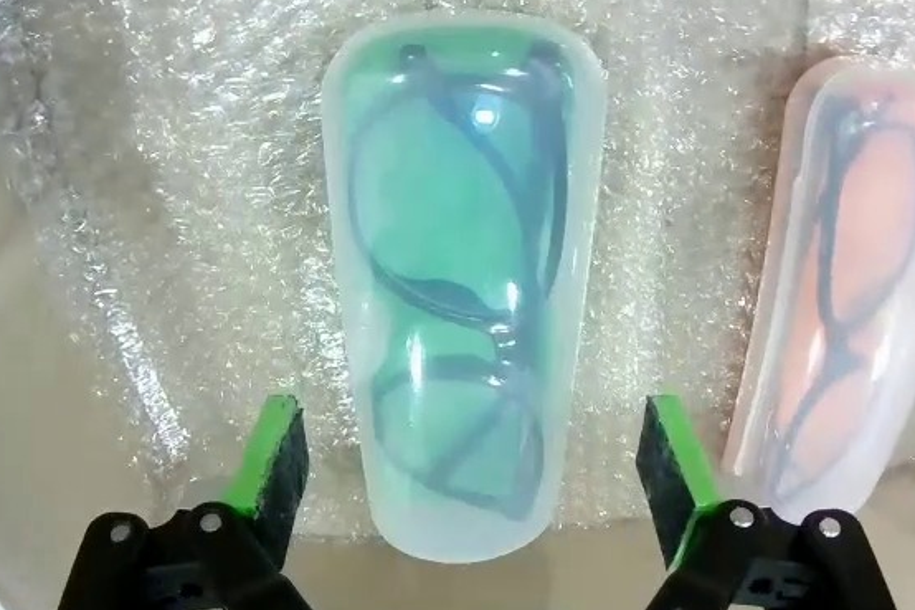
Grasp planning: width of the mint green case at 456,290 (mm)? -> approximately 68 millimeters
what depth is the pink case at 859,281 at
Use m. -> approximately 0.144 meters
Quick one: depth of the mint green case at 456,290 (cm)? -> approximately 14.3 centimeters
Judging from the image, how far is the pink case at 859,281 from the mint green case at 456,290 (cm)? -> approximately 11.2 centimeters
